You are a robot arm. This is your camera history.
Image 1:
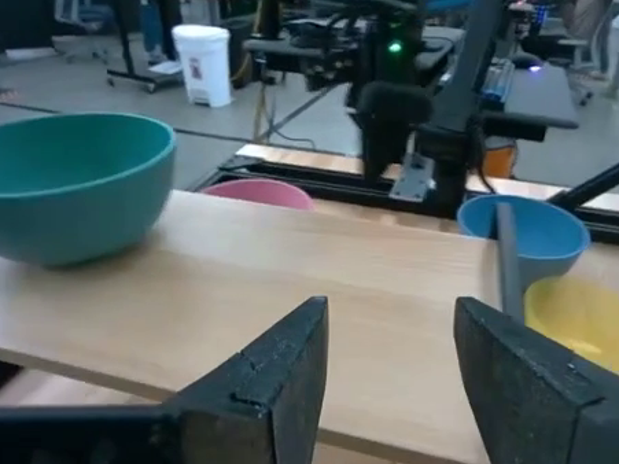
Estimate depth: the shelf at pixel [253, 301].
approximately 27.8 cm
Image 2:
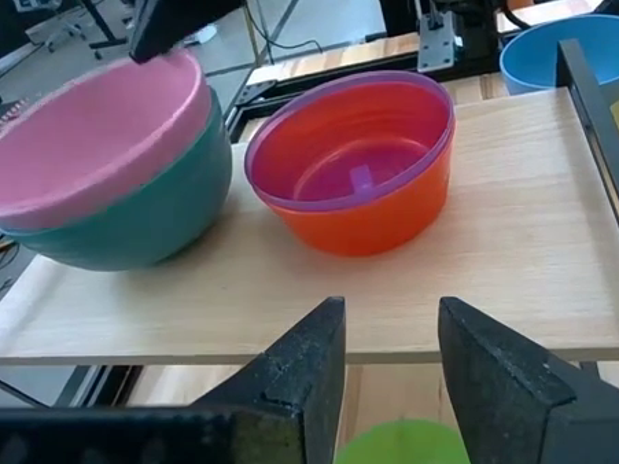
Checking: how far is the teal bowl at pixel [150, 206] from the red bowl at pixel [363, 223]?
approximately 11.4 cm
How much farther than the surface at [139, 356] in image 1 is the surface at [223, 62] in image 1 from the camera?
approximately 372.4 cm
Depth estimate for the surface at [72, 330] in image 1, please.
approximately 25.9 cm
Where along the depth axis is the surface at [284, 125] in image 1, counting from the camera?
approximately 355.4 cm
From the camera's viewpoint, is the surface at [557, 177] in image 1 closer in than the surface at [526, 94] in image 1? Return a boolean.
false
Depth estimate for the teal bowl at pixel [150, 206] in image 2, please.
approximately 24.3 cm
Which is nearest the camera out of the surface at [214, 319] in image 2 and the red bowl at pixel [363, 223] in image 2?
the red bowl at pixel [363, 223] in image 2
